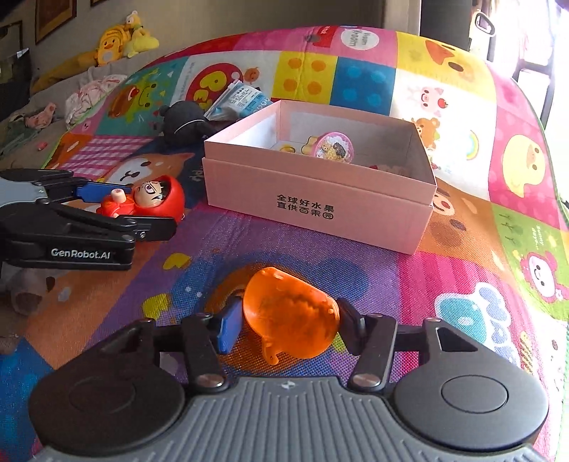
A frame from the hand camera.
[INFO] distance from camera to point column 254, row 153: 21 cm
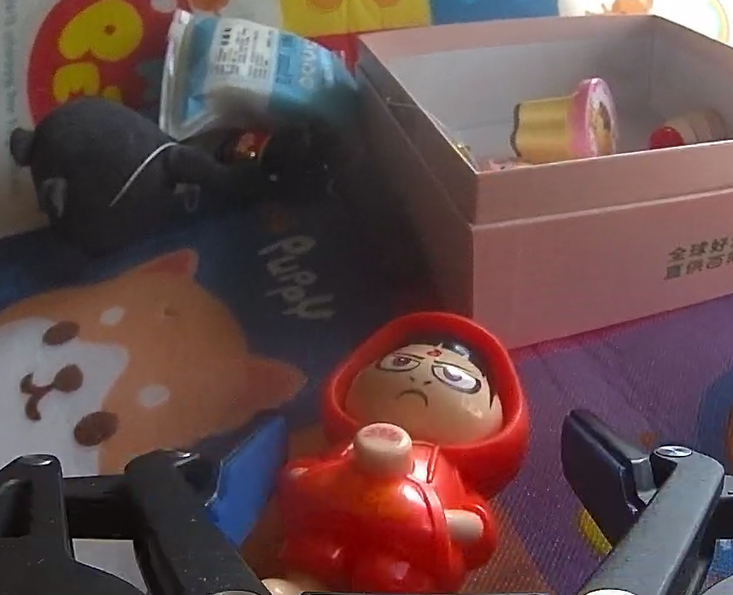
[INFO] distance from camera to point column 604, row 175: 19 cm
